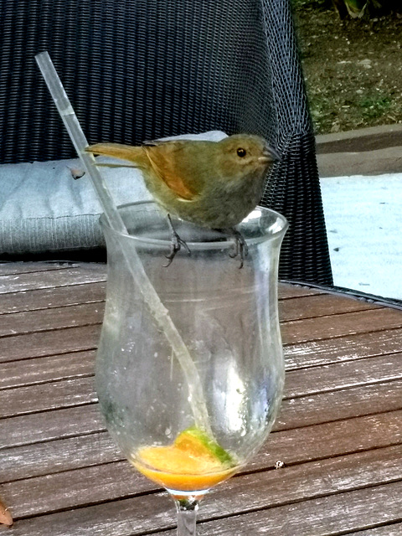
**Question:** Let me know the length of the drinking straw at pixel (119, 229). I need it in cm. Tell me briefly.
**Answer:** About 16.9 centimetres.

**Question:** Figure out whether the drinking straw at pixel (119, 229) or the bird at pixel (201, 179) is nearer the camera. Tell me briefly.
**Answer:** Closer: the drinking straw

